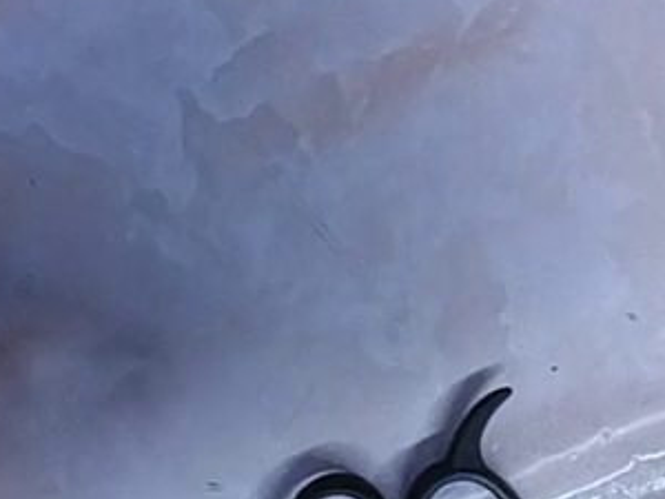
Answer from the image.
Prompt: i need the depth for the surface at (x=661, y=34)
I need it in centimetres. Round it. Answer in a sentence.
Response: Looking through the camera, the surface at (x=661, y=34) is about 14 cm away.

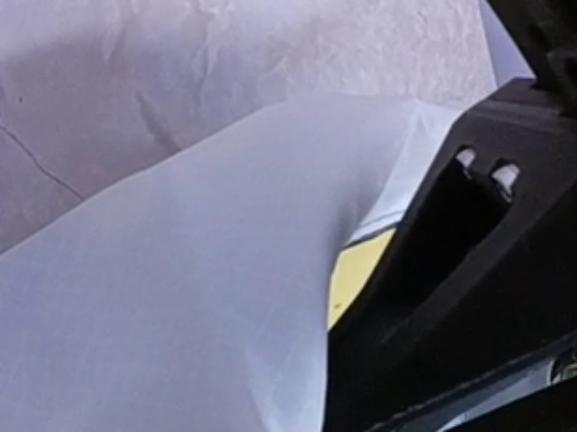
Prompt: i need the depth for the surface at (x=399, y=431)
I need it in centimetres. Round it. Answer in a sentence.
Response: Looking through the camera, the surface at (x=399, y=431) is about 11 cm away.

